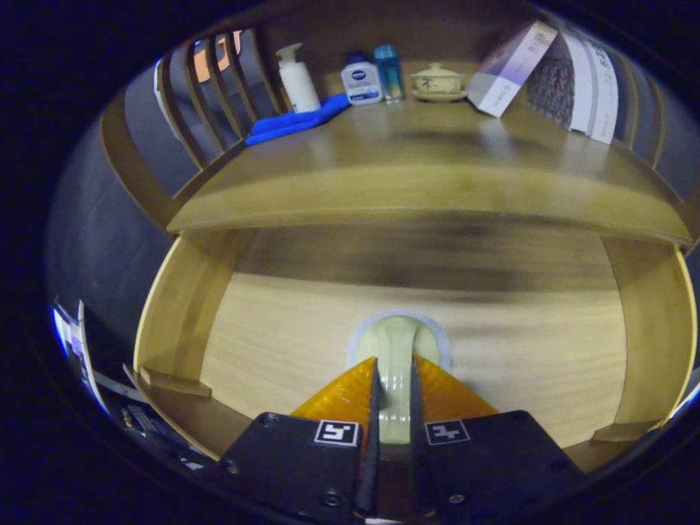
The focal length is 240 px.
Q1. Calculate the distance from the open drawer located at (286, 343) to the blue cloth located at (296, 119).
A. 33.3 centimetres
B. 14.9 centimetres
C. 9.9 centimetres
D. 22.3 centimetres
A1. A

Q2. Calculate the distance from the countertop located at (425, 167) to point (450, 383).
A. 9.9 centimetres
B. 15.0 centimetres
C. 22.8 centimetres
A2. B

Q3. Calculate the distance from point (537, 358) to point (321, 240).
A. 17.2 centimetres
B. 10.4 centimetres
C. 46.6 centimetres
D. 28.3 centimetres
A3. D

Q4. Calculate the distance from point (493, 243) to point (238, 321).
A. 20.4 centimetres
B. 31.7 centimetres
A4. B

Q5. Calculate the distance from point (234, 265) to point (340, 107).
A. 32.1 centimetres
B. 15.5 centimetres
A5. A

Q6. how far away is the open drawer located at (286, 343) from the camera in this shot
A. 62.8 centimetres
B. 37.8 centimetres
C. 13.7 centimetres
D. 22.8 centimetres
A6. D

